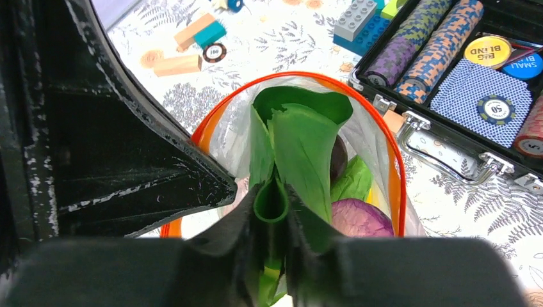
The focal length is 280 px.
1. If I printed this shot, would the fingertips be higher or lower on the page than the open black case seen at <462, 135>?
Lower.
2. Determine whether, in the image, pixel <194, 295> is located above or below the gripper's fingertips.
Below.
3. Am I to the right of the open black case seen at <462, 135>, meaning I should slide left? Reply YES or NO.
NO
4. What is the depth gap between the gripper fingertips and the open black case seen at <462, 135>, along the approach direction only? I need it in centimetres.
Roughly 13.8 cm.
